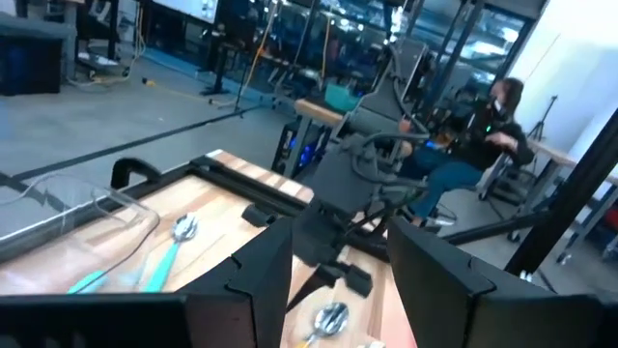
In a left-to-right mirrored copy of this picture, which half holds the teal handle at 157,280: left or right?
Right
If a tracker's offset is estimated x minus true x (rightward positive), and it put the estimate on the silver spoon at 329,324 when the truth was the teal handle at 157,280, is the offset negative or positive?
Positive
